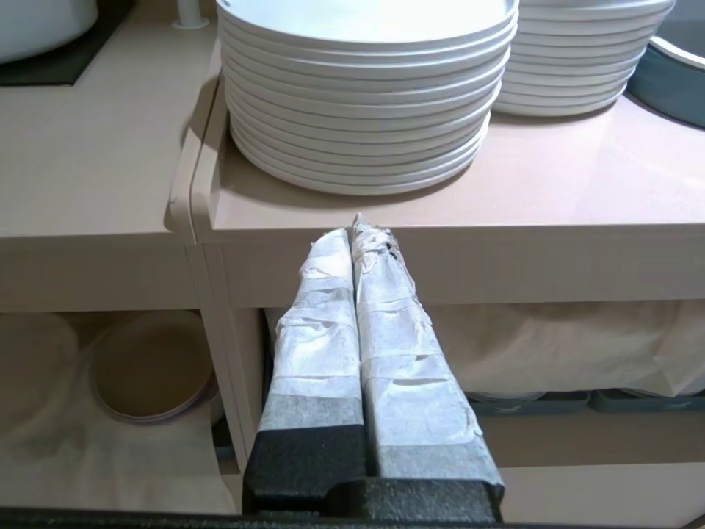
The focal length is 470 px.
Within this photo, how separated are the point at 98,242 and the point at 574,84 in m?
0.450

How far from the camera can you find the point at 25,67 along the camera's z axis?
542mm

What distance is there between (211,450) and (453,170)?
1.738 feet

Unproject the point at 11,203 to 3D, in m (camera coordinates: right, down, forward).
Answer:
(-0.279, -0.050, 0.363)

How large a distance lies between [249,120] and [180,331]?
497 millimetres

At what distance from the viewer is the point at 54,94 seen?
502mm

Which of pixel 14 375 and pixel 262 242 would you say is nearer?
pixel 262 242

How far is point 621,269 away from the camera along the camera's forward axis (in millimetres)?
428

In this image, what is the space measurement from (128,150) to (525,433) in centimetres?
69.6

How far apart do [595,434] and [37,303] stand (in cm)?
79.6

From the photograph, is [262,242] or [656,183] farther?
[656,183]

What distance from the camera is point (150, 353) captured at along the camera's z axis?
2.418 ft

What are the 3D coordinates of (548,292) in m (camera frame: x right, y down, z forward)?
(0.175, 0.025, 0.442)

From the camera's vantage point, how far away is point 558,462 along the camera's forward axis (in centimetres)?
74.1

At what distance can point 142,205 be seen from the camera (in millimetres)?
366

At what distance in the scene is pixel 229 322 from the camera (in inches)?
17.59

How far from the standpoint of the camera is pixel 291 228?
0.359 metres

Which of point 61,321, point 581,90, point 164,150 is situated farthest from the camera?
point 61,321

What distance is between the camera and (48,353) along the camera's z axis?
73.5cm

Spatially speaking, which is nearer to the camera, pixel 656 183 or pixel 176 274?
pixel 176 274

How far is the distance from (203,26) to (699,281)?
2.217 ft

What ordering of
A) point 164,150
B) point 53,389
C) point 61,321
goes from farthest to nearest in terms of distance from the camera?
point 61,321 → point 53,389 → point 164,150

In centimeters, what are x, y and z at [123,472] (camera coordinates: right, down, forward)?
(-33.9, 30.7, 66.8)
